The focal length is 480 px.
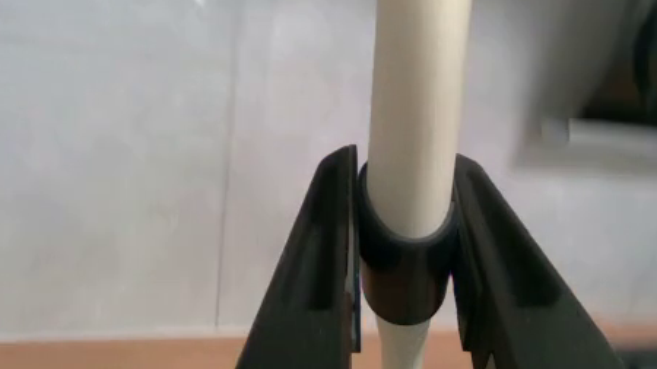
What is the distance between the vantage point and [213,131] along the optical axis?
64.9cm

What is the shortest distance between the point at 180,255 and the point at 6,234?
214 mm

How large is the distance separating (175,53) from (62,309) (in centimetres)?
40.4

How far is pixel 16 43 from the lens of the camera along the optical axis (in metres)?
0.562

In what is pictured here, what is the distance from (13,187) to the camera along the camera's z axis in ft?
2.042

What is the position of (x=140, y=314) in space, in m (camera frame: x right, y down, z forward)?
(-0.279, 0.195, 0.736)

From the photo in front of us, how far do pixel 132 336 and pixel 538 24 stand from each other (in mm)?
720

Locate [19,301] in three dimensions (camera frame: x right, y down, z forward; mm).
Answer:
(-423, 161, 687)

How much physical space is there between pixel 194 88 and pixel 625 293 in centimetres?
78.4

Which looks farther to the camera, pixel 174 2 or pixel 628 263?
pixel 628 263

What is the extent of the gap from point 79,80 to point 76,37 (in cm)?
5.0

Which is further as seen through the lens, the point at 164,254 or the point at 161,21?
the point at 164,254

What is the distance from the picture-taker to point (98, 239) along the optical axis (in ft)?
2.214

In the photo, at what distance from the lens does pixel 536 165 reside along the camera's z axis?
0.715 m

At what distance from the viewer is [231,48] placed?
0.613 m

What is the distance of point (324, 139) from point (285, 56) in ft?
0.417

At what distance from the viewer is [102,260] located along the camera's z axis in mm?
689

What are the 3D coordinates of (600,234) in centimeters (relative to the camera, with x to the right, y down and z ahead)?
(43.8, 8.0, 73.9)

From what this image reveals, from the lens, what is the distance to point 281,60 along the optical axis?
0.631 metres

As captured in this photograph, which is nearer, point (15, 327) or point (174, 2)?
point (174, 2)

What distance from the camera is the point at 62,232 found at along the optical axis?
65.9 cm
